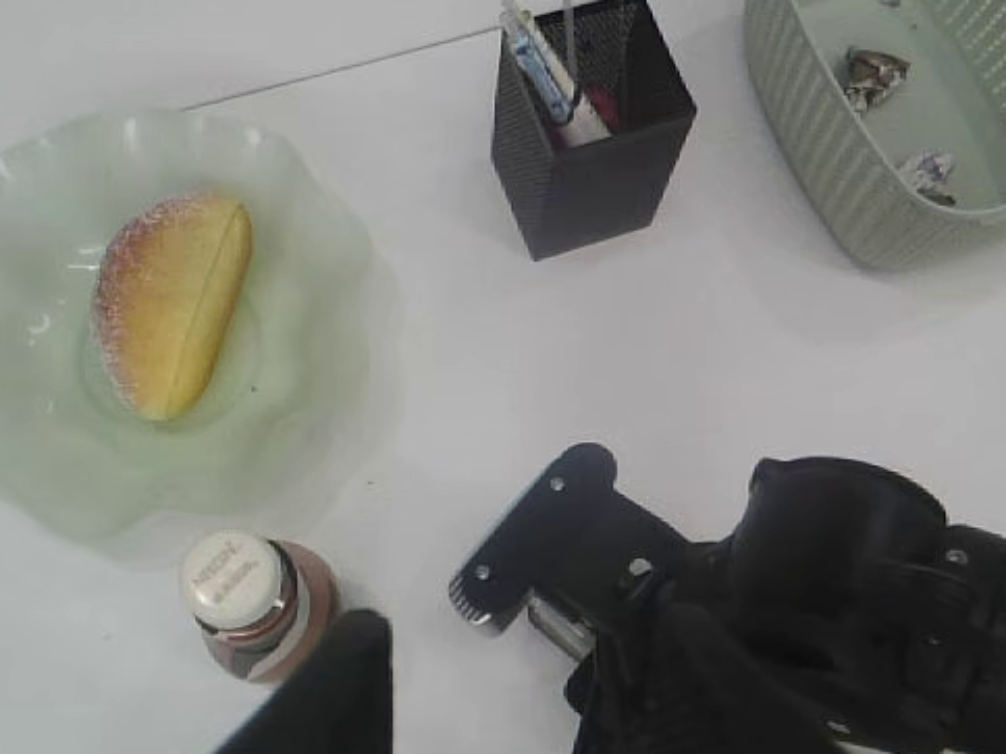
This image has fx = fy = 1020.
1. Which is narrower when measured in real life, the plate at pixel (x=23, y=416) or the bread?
the bread
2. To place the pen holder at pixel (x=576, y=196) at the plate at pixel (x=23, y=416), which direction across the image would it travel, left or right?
left
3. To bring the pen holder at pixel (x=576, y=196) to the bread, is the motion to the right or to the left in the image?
left
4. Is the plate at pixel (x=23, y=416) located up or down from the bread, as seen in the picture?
down
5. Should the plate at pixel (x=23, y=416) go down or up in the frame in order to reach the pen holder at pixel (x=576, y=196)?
up
